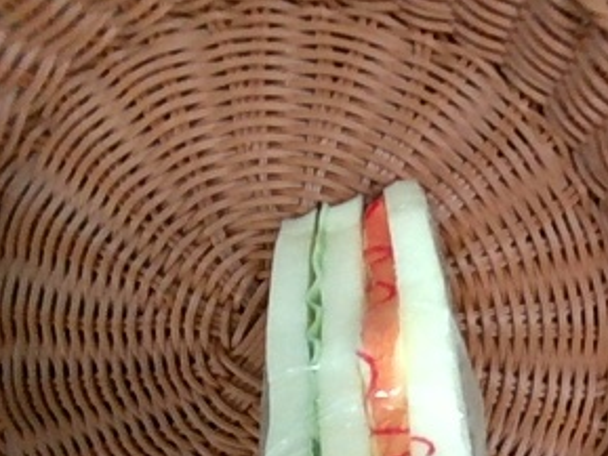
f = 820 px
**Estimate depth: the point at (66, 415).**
11.4 in

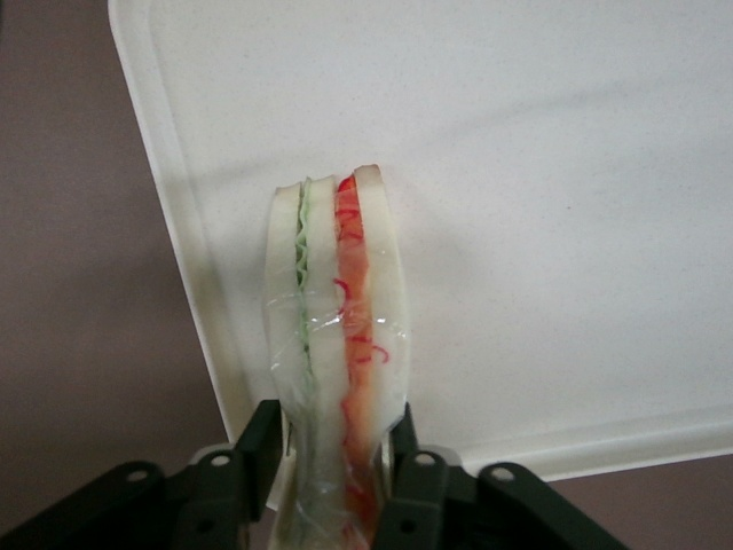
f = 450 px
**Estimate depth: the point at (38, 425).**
9.1 in

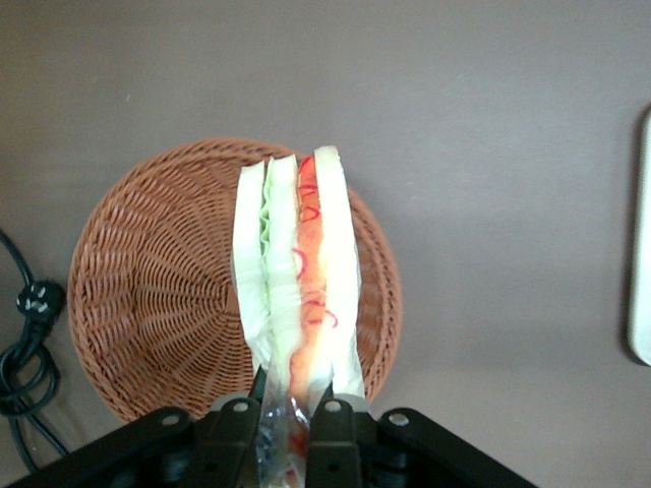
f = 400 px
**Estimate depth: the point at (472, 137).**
14.9 in

